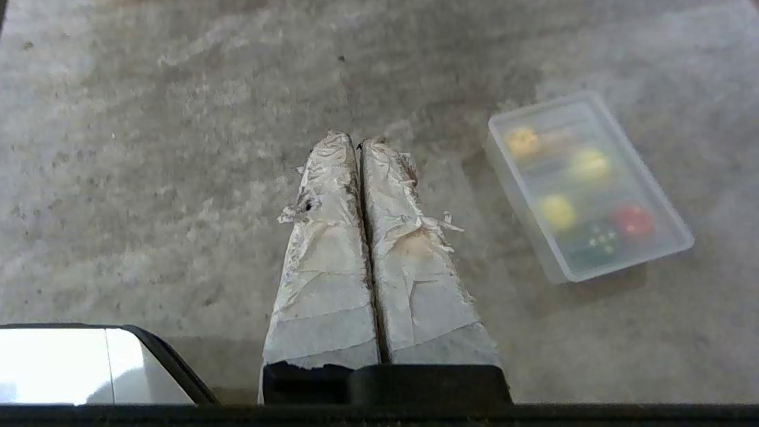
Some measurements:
The box located at [601, 220] measures 19.3 cm across.
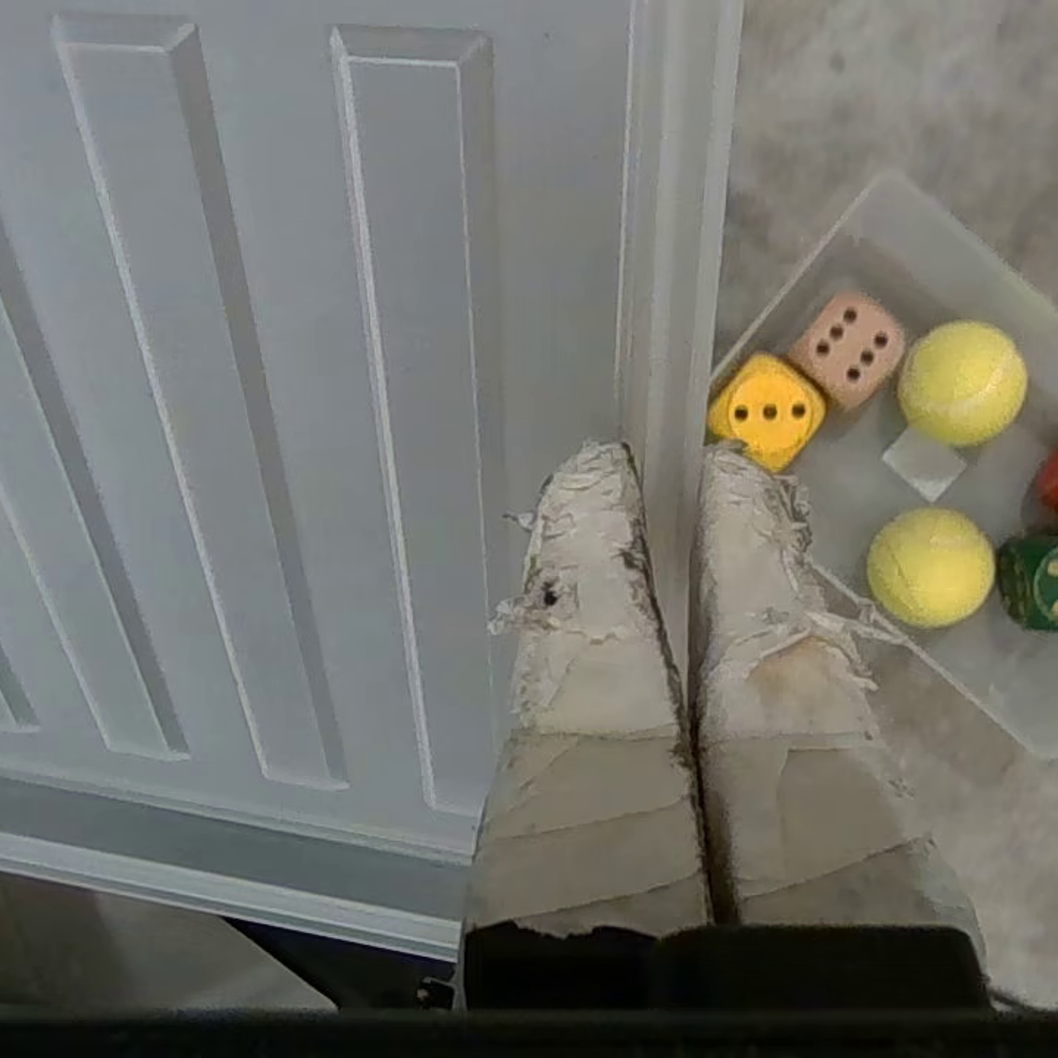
The dice located at [848, 350] measures 4.9 cm across.
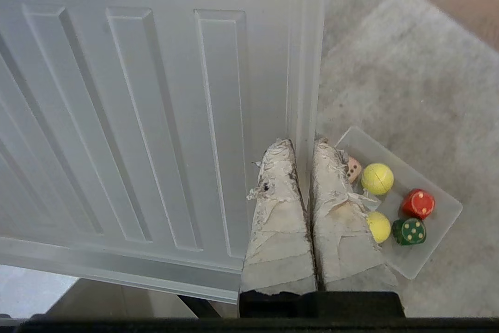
The dark green die located at [409, 231] measures 6.0 cm across.
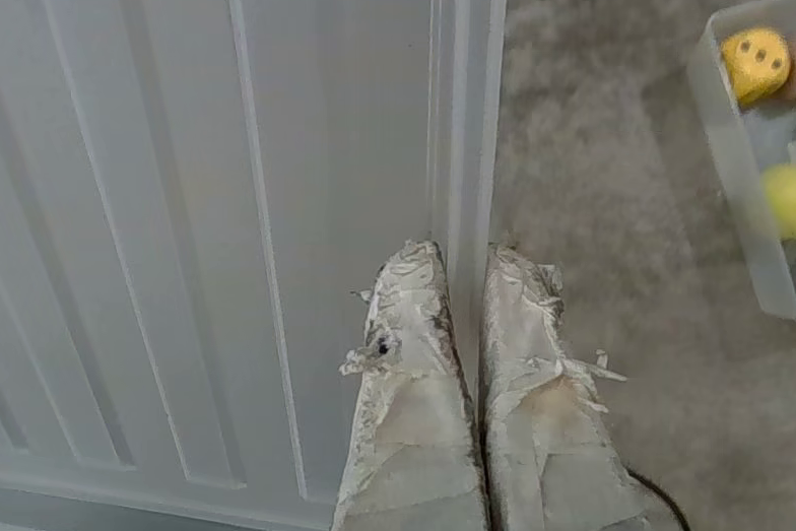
The yellow die located at [755, 54] measures 4.9 cm across.
